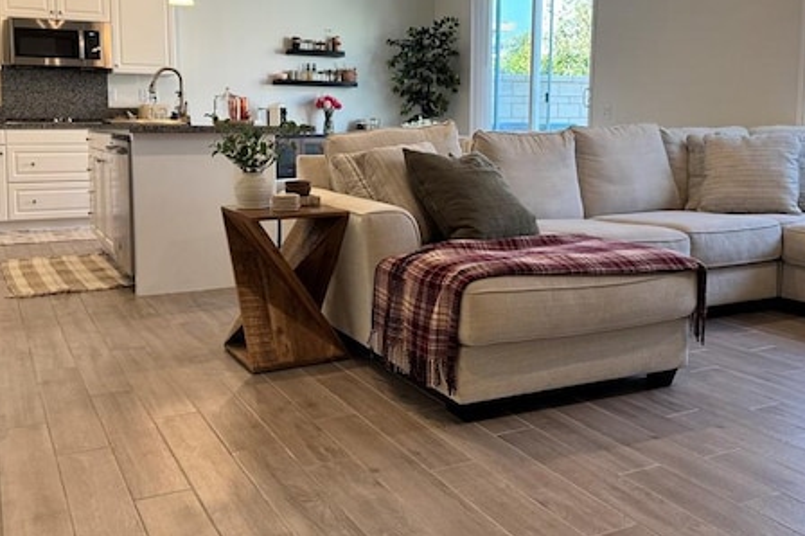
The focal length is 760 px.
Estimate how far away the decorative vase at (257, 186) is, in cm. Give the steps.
Opposite edges: (254, 171), (254, 209)
Real size ≈ 15.5 cm
Size in the image = 209 - 171 = 38 px
Depth = focal length × real size / size in the image = 760 × 15.5 / 38 = 310.0 cm
